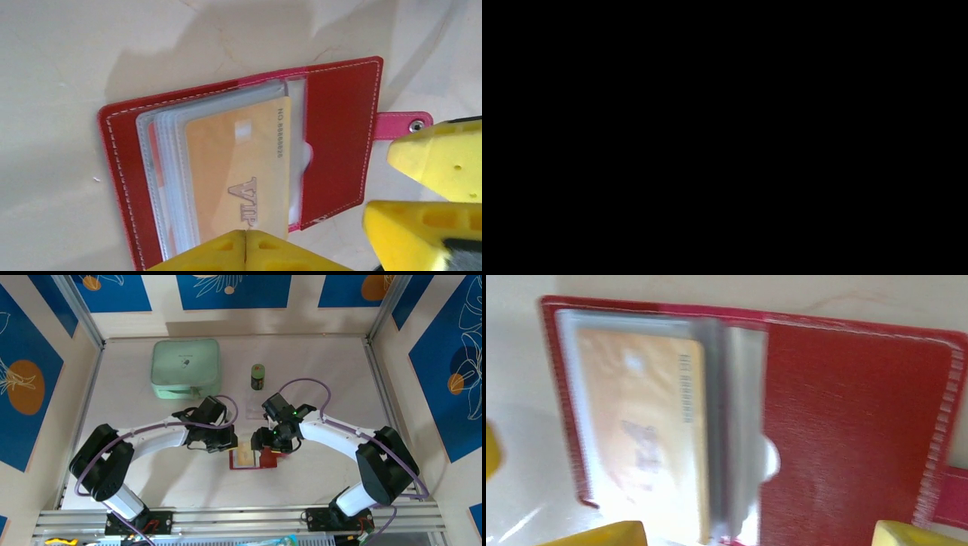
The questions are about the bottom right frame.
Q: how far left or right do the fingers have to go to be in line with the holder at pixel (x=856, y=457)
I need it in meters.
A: Looks like 0.030 meters to the right.
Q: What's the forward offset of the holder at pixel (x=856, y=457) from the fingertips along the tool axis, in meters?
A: 0.025 meters or so.
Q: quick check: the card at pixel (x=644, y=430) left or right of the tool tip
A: Left.
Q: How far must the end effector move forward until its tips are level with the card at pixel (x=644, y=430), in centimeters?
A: The card at pixel (x=644, y=430): 5.0 centimeters.
